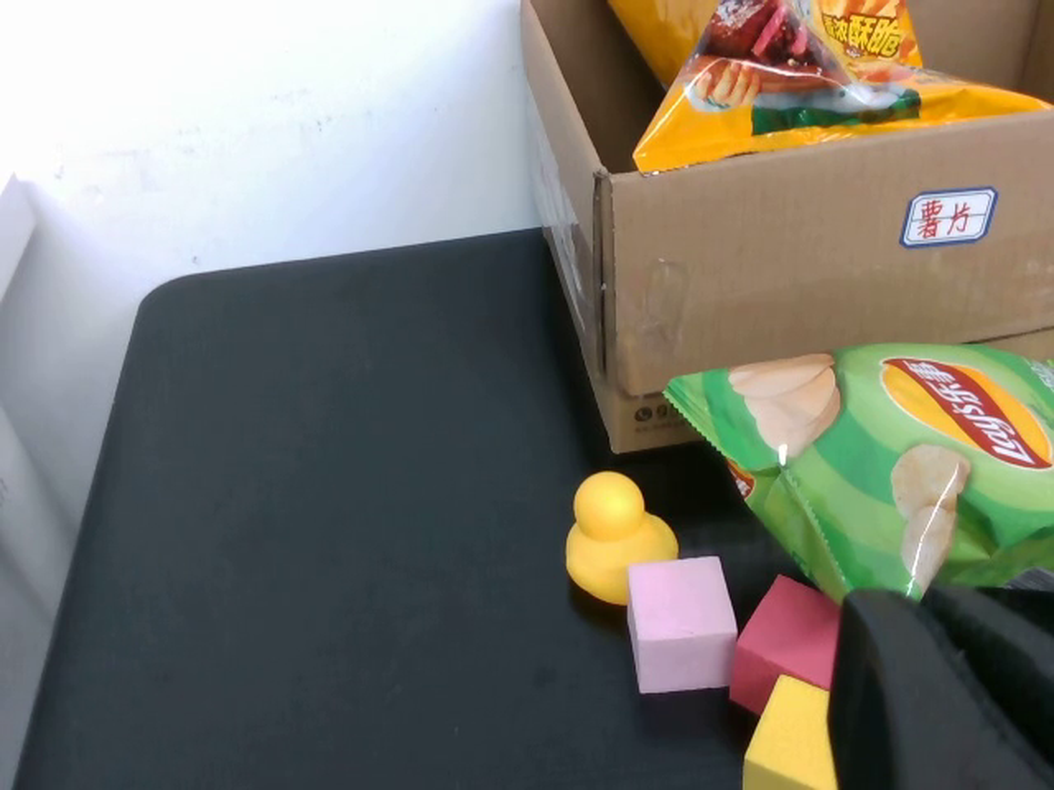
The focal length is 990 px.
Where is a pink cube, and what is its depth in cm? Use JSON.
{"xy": [682, 621], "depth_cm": 36.7}
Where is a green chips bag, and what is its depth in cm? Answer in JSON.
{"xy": [895, 464], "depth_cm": 34.4}
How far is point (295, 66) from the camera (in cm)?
56.8
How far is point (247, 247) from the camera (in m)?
0.634
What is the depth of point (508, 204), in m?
0.642
